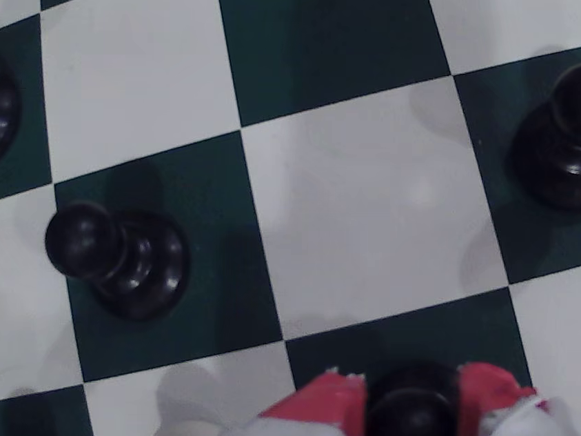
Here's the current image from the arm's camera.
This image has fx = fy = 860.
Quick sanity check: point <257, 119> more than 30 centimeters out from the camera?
No

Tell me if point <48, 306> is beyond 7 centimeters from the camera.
Yes

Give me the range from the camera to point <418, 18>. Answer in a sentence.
The depth at point <418, 18> is 14.7 centimeters.

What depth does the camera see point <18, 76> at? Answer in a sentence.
The distance between the lens and point <18, 76> is 16.1 centimeters.

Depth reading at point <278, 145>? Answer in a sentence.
Seen from the camera, point <278, 145> lies at a depth of 14.7 centimeters.

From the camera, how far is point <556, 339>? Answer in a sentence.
Looking through the camera, point <556, 339> is about 13.1 centimeters away.

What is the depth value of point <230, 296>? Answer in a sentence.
The distance from the camera to point <230, 296> is 14.3 centimeters.

